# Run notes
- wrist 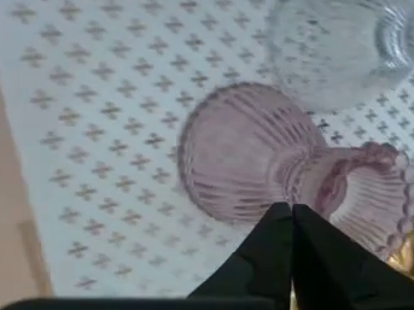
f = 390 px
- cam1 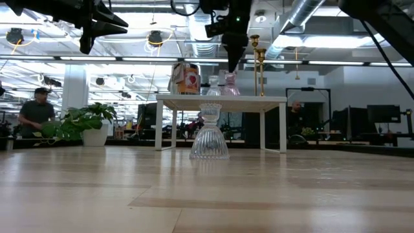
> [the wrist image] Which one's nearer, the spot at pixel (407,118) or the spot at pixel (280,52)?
The spot at pixel (280,52).
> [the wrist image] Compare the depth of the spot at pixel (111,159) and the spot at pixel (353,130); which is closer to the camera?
The spot at pixel (111,159).
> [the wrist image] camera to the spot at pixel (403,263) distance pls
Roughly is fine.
224 millimeters.
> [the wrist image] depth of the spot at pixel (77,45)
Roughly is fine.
162 millimeters.
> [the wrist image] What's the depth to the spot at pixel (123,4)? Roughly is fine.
164 millimeters.
